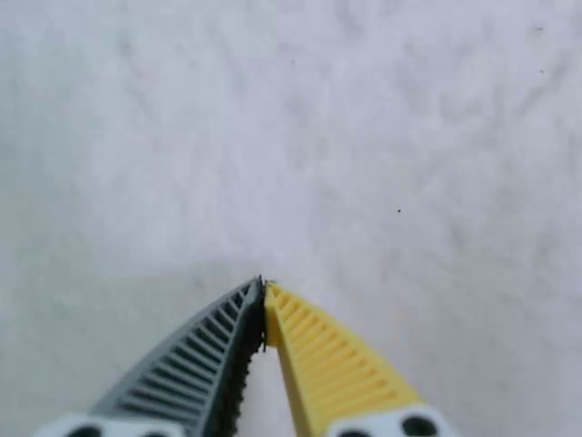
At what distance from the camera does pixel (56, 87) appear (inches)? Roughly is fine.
Approx. 6 in
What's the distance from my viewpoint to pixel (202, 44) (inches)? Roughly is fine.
Approx. 6 in
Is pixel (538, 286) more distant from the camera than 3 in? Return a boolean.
True
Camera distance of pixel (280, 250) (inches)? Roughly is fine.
Approx. 6 in
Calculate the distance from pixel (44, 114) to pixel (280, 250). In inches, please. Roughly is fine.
Approx. 4 in
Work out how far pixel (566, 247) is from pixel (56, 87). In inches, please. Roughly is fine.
Approx. 8 in
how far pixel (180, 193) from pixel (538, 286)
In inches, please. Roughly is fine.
Approx. 5 in
